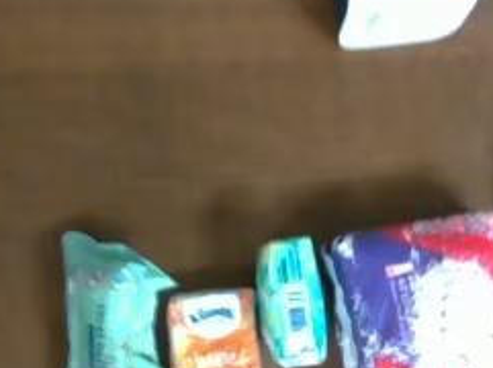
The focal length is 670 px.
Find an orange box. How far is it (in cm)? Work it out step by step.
Pixel: (209, 317)
Endpoints: (173, 359), (259, 352)
Span in the image = √((259 − 173)² + (359 − 352)²) = 86 px
Actual span ≈ 5.3 cm
Distance from the camera = focal length × actual span / span in the image = 670 × 5.3 / 86 = 41.3 cm
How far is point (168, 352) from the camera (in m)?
0.429
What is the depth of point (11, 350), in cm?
42.1
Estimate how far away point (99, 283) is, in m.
0.390
